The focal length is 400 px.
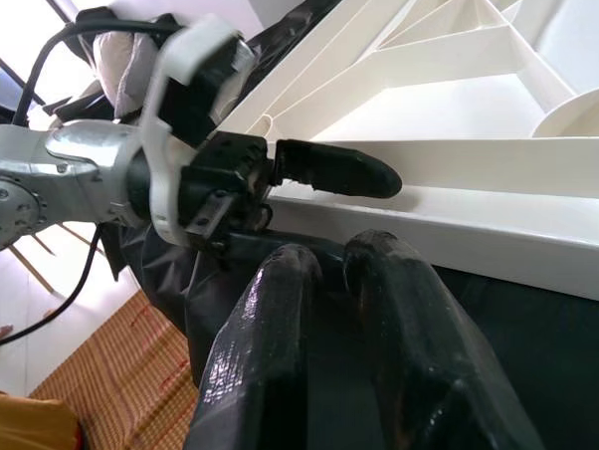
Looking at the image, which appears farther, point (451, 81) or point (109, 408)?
point (109, 408)

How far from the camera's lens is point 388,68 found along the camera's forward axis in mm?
317

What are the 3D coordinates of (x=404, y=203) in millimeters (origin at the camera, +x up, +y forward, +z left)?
(12, 228, -60)

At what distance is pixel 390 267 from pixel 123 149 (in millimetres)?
184

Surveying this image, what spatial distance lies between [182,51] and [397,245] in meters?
0.12

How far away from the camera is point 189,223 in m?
0.20

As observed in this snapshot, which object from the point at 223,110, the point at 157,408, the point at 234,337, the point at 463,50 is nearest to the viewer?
the point at 234,337

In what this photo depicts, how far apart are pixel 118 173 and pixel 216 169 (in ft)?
0.20

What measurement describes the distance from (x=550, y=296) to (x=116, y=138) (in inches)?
8.73

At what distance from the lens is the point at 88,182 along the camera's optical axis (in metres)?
0.22

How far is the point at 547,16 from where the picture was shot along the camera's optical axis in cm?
26.8

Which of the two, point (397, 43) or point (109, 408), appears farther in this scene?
point (109, 408)

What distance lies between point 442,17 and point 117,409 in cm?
101.8

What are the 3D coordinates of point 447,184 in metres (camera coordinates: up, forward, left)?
(0.022, 0.215, -0.079)

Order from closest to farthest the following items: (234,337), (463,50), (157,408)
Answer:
(234,337) → (463,50) → (157,408)

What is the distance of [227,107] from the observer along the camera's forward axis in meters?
0.19

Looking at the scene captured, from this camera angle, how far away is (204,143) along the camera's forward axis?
8.27 inches

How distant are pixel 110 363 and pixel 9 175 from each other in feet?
3.30

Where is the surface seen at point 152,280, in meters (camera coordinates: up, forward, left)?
(-0.044, 0.321, 0.117)

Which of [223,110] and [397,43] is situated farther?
[397,43]

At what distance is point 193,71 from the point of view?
15.7 cm

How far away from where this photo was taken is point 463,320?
65mm

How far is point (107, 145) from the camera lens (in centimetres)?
21.6
